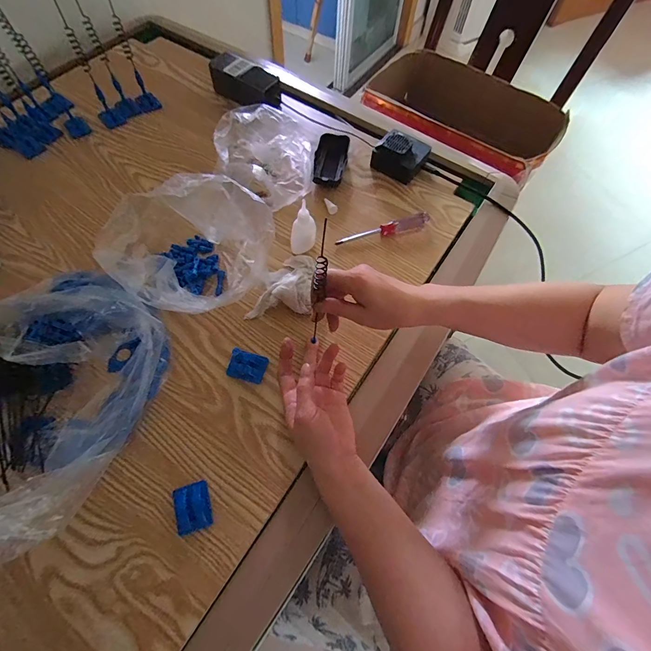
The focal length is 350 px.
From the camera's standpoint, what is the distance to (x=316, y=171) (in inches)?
22.56

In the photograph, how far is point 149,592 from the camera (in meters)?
0.333

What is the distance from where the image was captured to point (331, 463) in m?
0.344

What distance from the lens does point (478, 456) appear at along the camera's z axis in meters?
0.389

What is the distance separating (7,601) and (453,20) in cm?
279.7

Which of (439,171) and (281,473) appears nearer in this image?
(281,473)

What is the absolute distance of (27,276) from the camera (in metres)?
0.484

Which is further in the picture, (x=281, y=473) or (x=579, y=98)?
(x=579, y=98)

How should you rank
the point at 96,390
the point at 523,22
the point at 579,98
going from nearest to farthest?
the point at 96,390, the point at 523,22, the point at 579,98

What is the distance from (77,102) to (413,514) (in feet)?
2.920

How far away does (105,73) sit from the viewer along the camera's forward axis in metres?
0.595

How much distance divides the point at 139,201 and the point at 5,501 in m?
0.315

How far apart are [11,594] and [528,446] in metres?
0.504

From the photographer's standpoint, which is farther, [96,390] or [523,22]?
[523,22]

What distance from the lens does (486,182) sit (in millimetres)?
607

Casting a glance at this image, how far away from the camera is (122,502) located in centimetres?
36.4

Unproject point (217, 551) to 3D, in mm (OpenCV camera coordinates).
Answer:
(-108, 226, 348)

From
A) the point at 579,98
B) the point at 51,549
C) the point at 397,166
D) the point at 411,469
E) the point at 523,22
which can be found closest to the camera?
the point at 51,549

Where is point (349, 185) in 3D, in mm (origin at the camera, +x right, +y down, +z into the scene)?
(40, -233, 581)

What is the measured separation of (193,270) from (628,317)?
1.588 feet

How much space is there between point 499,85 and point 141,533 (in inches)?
42.36

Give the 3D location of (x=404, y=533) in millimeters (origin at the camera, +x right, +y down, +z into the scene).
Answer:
(75, 198, 332)

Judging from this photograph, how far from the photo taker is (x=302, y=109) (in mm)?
664
